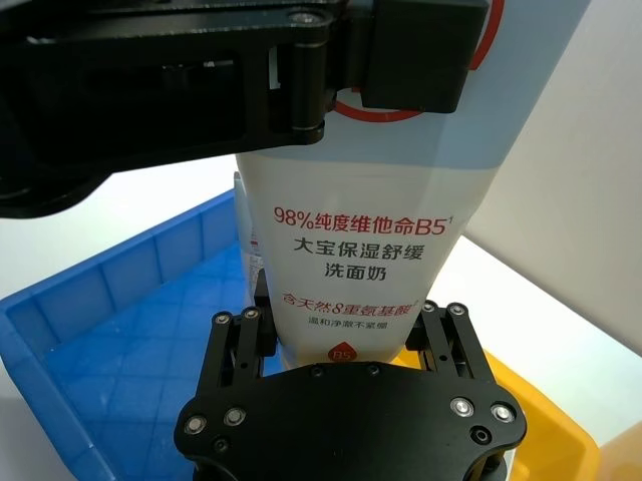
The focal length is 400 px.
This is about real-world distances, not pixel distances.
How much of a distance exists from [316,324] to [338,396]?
2.5 cm

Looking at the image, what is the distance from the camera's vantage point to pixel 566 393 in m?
0.361

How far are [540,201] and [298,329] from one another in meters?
0.376

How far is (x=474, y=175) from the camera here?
0.087 metres

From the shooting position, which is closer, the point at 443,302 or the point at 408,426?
the point at 408,426

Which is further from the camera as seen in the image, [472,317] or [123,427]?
[472,317]

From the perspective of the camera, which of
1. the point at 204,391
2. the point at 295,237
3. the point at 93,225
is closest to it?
the point at 295,237

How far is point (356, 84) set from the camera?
2.75 inches

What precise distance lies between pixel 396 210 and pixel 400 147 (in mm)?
17

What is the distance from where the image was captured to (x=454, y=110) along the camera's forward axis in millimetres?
72

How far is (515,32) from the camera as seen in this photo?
2.57 inches

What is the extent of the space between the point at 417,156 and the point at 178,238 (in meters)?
0.312

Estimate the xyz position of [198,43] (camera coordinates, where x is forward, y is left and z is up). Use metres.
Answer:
(0.059, 0.019, 0.029)

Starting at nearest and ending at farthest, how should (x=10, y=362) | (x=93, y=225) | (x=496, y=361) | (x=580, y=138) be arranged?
(x=10, y=362) < (x=496, y=361) < (x=580, y=138) < (x=93, y=225)

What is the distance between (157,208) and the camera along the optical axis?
17.29 inches

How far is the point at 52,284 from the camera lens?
0.280m

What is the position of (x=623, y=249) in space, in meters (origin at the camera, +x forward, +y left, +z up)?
(0.379, -0.292, -0.009)

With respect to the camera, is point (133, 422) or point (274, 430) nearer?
point (274, 430)

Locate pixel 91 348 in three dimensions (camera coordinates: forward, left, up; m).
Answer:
(0.322, 0.190, -0.090)

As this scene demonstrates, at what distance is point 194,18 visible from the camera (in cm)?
6.0

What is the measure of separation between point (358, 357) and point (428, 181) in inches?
3.13

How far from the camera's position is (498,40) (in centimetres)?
6.6

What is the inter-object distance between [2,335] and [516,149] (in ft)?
1.525
